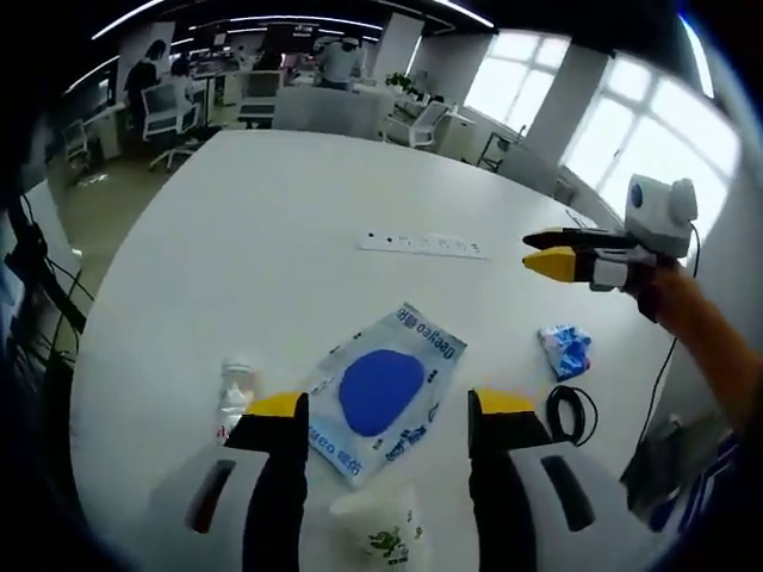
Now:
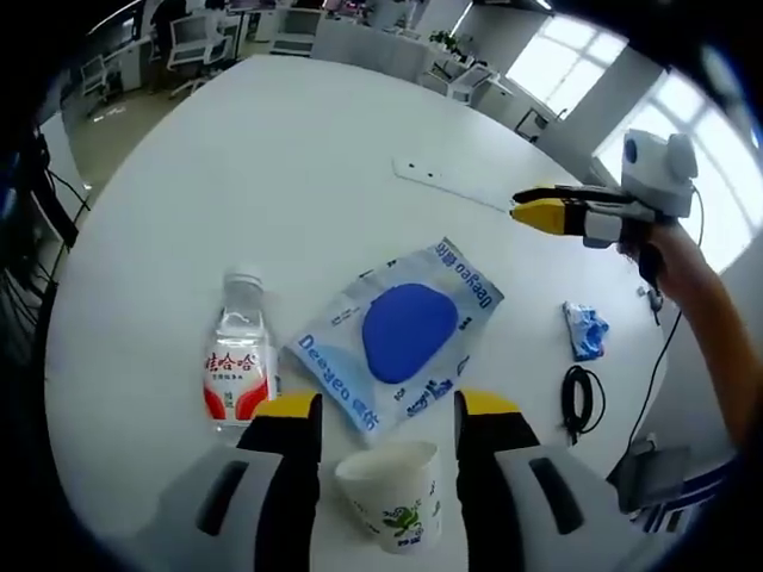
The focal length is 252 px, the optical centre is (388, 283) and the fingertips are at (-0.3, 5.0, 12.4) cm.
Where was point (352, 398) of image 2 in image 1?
[337, 450]
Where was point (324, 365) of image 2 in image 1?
[310, 427]
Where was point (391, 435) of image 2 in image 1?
[373, 477]
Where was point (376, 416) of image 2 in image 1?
[359, 463]
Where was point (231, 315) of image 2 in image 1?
[231, 396]
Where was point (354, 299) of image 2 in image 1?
[329, 372]
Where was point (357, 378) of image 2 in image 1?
[339, 435]
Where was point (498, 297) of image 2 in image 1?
[461, 346]
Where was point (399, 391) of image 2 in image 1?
[377, 442]
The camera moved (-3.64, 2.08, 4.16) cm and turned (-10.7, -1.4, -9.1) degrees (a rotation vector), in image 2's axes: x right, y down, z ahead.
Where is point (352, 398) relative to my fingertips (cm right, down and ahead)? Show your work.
In image 1: (337, 450)
Lens distortion: too large to triangulate
Estimated depth ≈ 17.6 cm
Right of the camera ≈ -2.7 cm
Down from the camera ≈ 8.7 cm
Offset = (right, down, depth) − fingertips = (-2.7, 8.7, 17.6) − (-0.3, 5.0, 12.4) = (-2.4, 3.7, 5.2) cm
Would the fingertips close on that exact spot? no
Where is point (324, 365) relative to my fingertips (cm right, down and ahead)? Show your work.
In image 1: (310, 427)
Lens distortion: too large to triangulate
Estimated depth ≈ 17.5 cm
Right of the camera ≈ -4.7 cm
Down from the camera ≈ 6.1 cm
Offset = (right, down, depth) − fingertips = (-4.7, 6.1, 17.5) − (-0.3, 5.0, 12.4) = (-4.4, 1.1, 5.1) cm
Would the fingertips close on that exact spot? no
